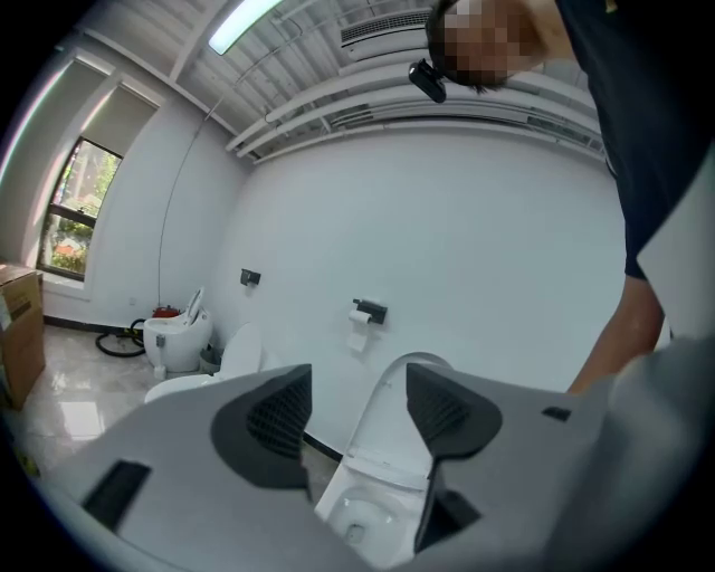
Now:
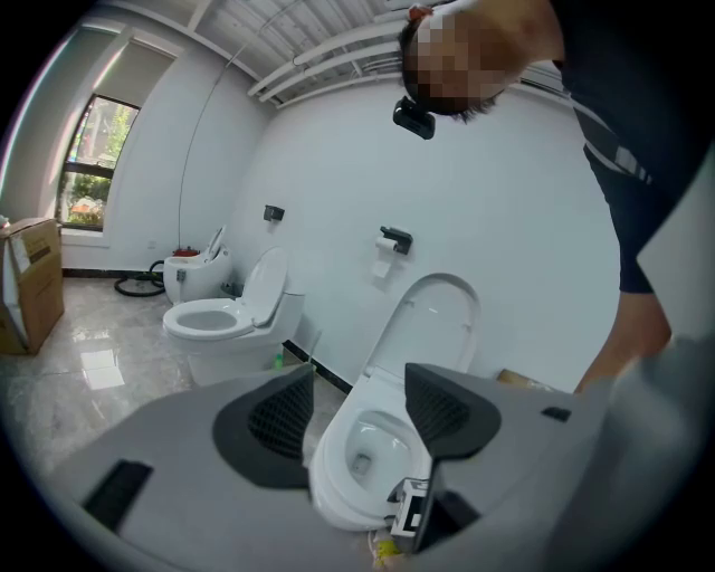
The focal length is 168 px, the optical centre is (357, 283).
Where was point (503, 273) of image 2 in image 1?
[482, 333]
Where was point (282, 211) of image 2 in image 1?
[258, 275]
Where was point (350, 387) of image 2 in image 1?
[339, 456]
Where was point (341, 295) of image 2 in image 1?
[320, 366]
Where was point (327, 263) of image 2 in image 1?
[304, 333]
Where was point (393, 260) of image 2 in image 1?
[369, 333]
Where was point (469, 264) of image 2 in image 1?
[446, 329]
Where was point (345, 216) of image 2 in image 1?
[319, 284]
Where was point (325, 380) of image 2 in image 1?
[313, 448]
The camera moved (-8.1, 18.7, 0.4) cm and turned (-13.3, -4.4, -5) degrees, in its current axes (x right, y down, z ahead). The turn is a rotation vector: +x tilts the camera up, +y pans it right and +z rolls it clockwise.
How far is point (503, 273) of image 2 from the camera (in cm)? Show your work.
Match in image 1: (482, 333)
Lens distortion: too large to triangulate
Depth by eye ≈ 67.8 cm
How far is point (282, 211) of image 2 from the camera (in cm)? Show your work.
Match in image 1: (258, 275)
Lens distortion: too large to triangulate
Depth by eye ≈ 136.7 cm
